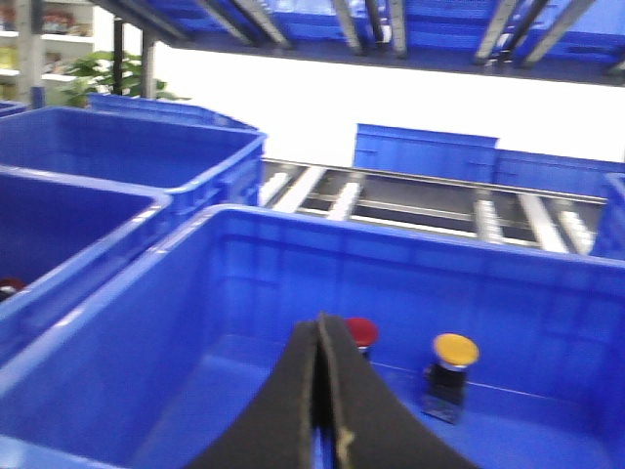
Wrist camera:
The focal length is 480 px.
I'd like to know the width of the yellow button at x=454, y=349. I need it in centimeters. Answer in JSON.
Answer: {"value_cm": 3.7}
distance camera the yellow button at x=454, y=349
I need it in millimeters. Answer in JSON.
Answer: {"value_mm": 418}
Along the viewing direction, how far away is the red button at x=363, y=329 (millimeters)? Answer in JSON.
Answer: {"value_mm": 439}
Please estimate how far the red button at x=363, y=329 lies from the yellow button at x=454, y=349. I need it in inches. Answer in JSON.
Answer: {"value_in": 3.2}
